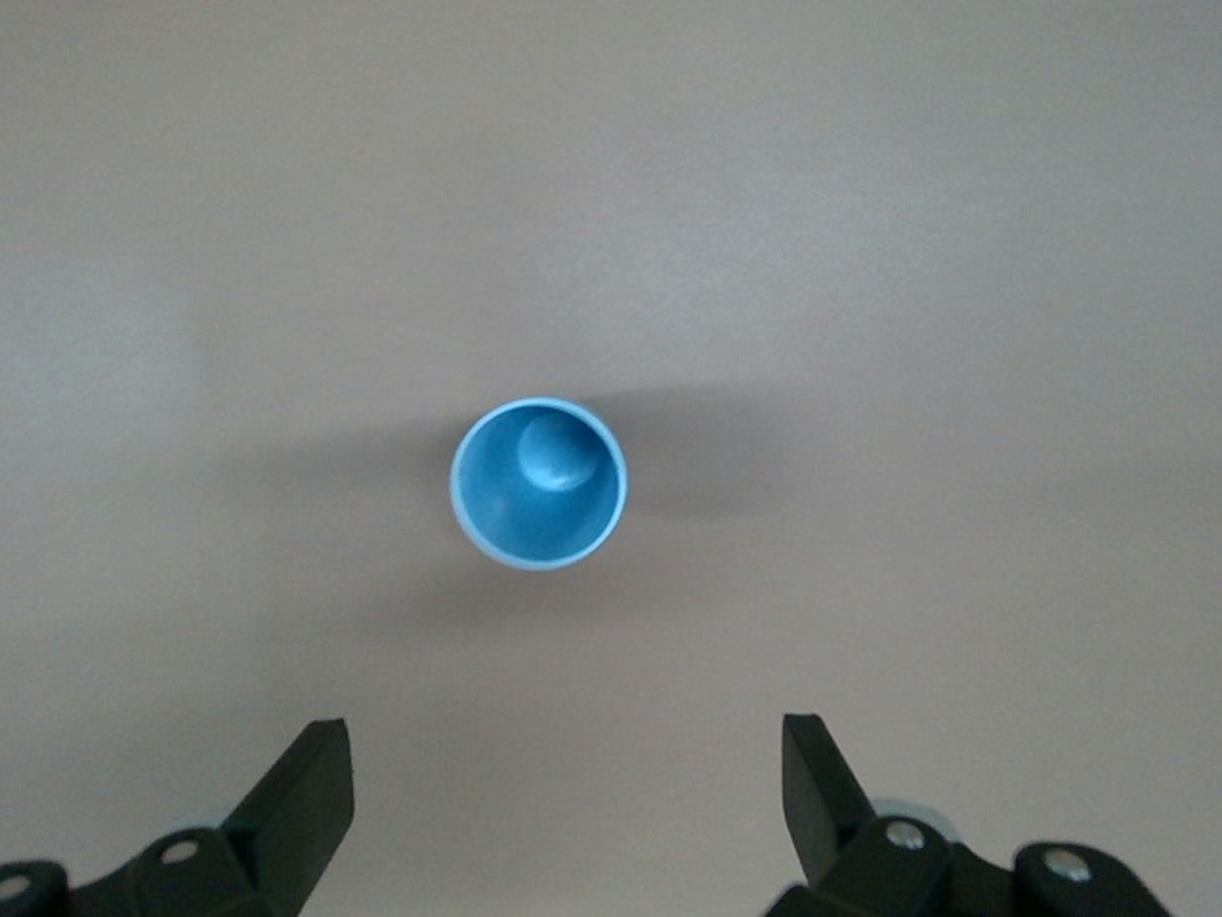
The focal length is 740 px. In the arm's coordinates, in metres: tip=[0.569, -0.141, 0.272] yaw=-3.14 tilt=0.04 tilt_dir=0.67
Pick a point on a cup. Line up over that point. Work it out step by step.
Cup: pixel (541, 469)
Spot straight below the gripper: (602, 531)
Error right in the picture ≈ -0.041 m
Error up in the picture ≈ 0.014 m
Picture right, in the arm's axes = (cos(yaw), sin(yaw)) = (cos(-3.14), sin(-3.14)) = (-1.000, -0.002)
Picture up, in the arm's axes = (-sin(yaw), cos(yaw)) = (0.002, -1.000)
Move = error right × picture right + error up × picture up = -0.041 × (-1.000, -0.002) + 0.014 × (0.002, -1.000) = (0.041, -0.014) m
New position = tip + move = (0.569, -0.141) + (0.041, -0.014) = (0.610, -0.155) m
Distance to move = √(0.041² + (-0.014)²) = 0.043 m
Lined up before moving (within 0.02 m)? 0.043 ≥ 0.02, so no
